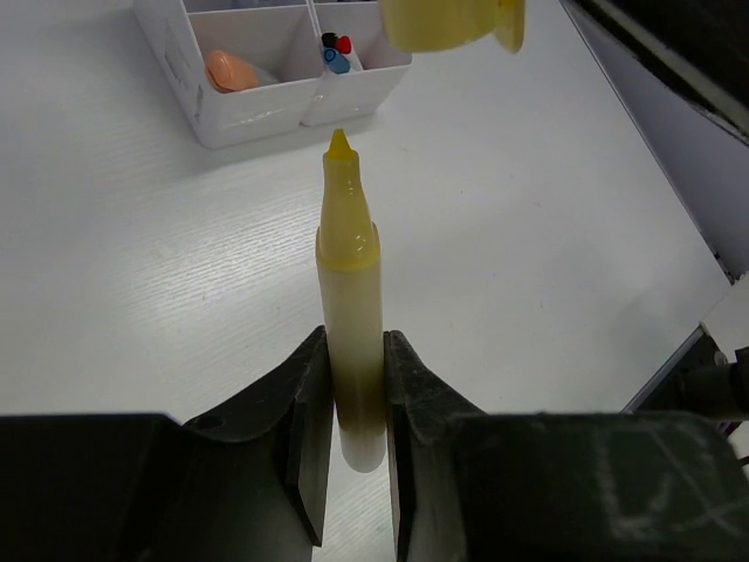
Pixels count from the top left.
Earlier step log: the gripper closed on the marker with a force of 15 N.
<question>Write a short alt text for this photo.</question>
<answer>A black gripper holds an uncapped yellow marker above a white table with a white organizer in the background.</answer>
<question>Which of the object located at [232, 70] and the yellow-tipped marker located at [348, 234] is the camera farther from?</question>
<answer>the object located at [232, 70]</answer>
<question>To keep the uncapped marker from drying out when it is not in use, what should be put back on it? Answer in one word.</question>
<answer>Cap</answer>
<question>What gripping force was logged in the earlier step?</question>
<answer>The logged gripping force was 15 N.</answer>
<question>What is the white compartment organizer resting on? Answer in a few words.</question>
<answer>A white tabletop</answer>
